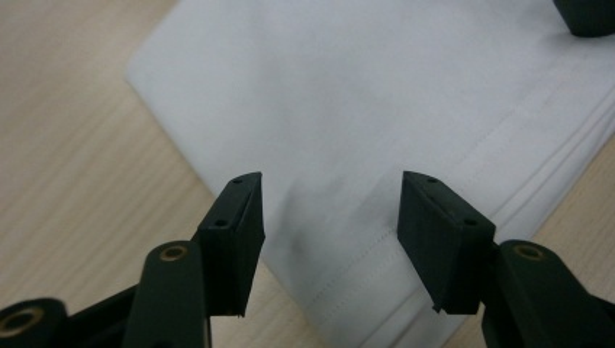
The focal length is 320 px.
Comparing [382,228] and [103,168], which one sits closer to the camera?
[382,228]

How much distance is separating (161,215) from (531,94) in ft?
0.530

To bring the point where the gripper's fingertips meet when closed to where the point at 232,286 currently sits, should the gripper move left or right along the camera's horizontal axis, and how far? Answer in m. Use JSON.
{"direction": "left", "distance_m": 0.027}

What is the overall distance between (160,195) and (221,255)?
3.83 inches

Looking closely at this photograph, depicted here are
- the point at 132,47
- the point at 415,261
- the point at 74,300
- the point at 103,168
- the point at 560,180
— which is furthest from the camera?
the point at 132,47

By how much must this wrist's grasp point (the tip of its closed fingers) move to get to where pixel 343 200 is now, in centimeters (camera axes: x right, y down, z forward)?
(0.3, 0.2, 0.1)

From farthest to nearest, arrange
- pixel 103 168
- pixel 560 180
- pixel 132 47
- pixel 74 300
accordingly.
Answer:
pixel 132 47
pixel 103 168
pixel 74 300
pixel 560 180

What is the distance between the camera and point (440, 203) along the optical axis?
0.077 meters

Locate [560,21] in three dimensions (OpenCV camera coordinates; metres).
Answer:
(0.109, -0.066, 0.134)

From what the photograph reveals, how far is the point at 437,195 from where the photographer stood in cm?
8.1

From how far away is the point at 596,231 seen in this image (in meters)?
0.111

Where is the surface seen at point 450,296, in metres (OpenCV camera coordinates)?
(0.033, 0.028, 0.071)

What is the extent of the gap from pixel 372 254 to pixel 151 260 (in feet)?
0.212

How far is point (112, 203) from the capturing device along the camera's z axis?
0.512 feet

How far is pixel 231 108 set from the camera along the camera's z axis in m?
0.158

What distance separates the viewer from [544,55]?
13.2 cm

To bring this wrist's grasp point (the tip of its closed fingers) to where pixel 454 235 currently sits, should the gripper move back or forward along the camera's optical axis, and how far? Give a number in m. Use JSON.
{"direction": "back", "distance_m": 0.045}

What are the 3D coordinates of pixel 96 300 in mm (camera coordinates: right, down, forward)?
(-96, 57, 141)

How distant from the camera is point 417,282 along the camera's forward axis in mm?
96

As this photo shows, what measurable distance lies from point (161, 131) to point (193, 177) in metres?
0.035

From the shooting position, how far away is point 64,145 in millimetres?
175

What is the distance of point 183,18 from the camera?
0.613ft

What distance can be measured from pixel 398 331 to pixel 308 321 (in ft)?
0.098

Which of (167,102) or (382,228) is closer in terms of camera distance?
(382,228)

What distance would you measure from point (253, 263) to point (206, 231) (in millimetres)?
23

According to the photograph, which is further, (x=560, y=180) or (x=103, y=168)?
(x=103, y=168)

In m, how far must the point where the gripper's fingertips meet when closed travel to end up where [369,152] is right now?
0.023
